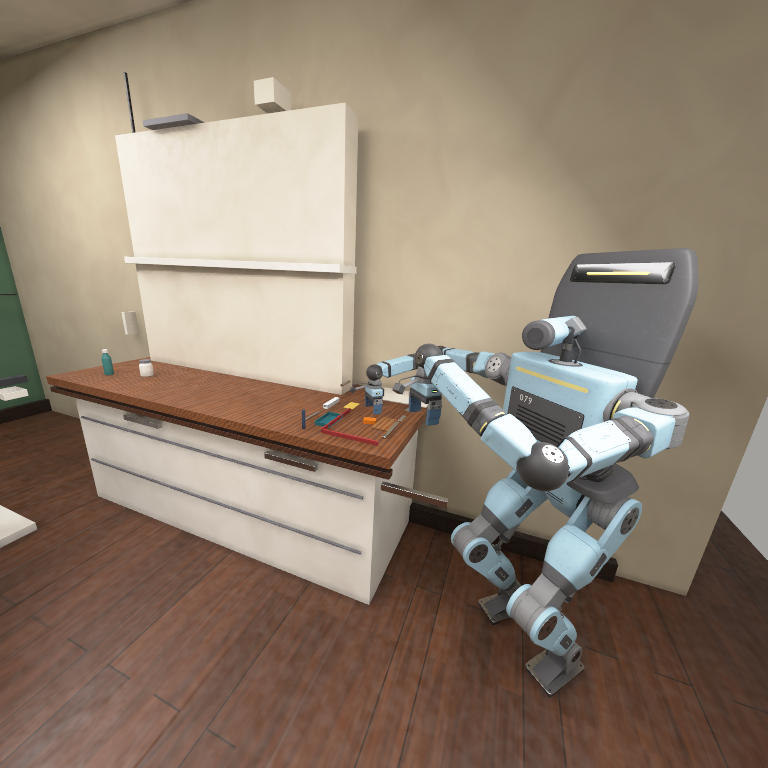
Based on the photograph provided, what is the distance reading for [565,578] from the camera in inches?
43.40

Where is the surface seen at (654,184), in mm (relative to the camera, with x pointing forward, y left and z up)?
(1404, -1137, 838)

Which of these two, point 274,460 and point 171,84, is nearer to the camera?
point 274,460

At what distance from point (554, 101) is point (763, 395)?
5.144 ft

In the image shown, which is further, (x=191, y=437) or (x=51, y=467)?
(x=51, y=467)

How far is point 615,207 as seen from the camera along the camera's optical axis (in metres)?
1.469

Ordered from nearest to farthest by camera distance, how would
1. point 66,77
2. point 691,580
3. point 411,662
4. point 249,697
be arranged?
point 249,697 → point 411,662 → point 691,580 → point 66,77

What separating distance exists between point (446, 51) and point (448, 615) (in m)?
2.651

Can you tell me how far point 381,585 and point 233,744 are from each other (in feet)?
2.655

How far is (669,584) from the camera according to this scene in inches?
70.60

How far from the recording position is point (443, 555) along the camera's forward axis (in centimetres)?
196.1

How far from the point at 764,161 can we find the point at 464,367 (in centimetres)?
135.5

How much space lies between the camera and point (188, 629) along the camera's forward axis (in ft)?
4.867

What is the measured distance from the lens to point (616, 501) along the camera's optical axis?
3.681 feet

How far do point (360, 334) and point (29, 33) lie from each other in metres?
3.060

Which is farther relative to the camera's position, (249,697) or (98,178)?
(98,178)

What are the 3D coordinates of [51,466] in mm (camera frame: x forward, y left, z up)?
(2625, 2613, -648)

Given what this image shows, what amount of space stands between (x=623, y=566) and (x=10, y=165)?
17.837 feet

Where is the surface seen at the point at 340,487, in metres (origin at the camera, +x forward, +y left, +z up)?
(1.510, 0.197, -0.468)

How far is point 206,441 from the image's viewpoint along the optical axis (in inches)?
69.24

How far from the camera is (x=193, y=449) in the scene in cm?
178.9

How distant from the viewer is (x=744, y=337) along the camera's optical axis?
4.677 ft

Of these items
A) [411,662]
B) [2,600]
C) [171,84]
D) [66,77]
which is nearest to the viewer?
[411,662]
